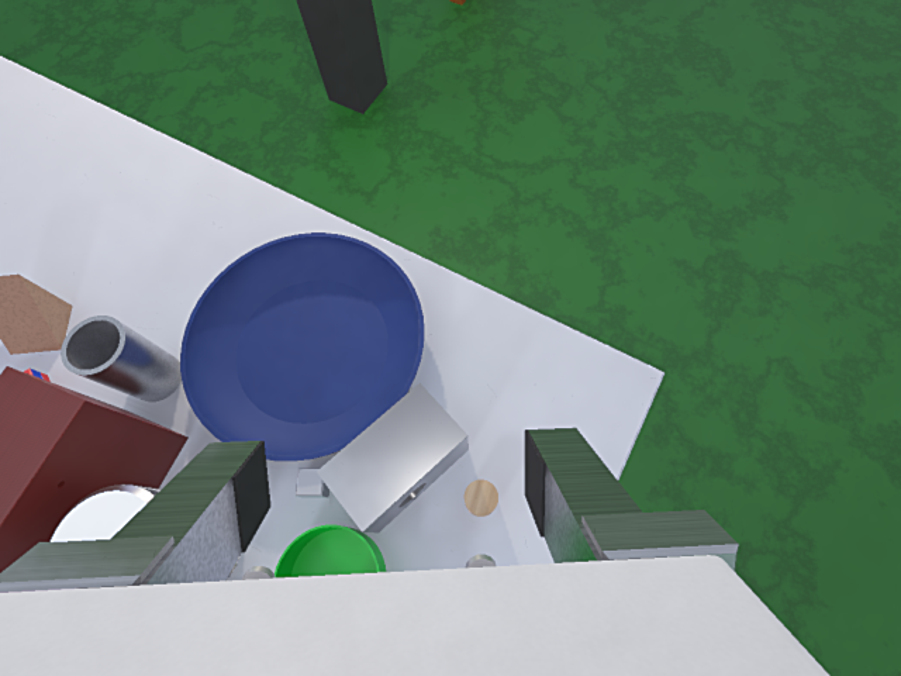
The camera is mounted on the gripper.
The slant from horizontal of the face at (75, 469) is 90 degrees.
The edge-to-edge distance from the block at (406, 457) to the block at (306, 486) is 0.6 cm.
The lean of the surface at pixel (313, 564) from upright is 90 degrees.
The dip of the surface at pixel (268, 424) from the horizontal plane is 26 degrees.
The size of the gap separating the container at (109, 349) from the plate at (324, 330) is 1.3 cm.
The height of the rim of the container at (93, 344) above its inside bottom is 7.8 cm.
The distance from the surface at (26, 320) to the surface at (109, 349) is 10.7 cm.
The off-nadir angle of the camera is 22 degrees.
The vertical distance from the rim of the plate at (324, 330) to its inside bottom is 2.7 cm.
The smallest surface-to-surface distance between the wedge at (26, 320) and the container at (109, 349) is 7.9 cm.
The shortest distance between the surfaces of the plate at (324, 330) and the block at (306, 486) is 0.7 cm.
